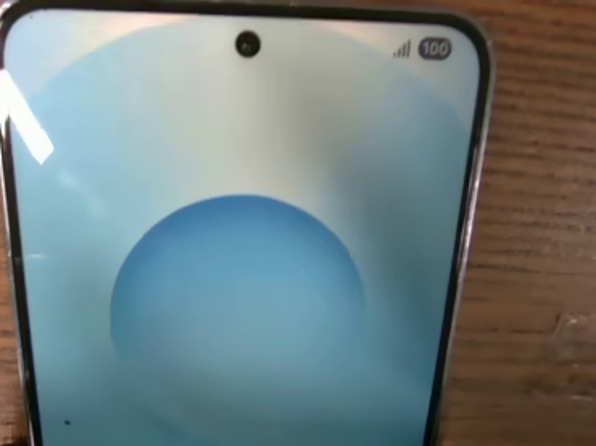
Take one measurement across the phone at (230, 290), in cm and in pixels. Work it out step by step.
True size ≈ 7.6 cm
Edges: (15, 290), (458, 290)
Apparent size = 458 - 15 = 443 px
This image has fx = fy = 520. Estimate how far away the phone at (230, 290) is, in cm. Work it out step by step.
Distance = focal length × true size / apparent size = 520 × 7.6 / 443 = 8.9 cm
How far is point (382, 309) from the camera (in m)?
0.09
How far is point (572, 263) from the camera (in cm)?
9.5
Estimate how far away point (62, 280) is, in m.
0.08
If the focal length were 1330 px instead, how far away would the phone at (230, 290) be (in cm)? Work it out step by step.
Distance = focal length × true size / apparent size = 1330 × 7.6 / 443 = 22.8 cm
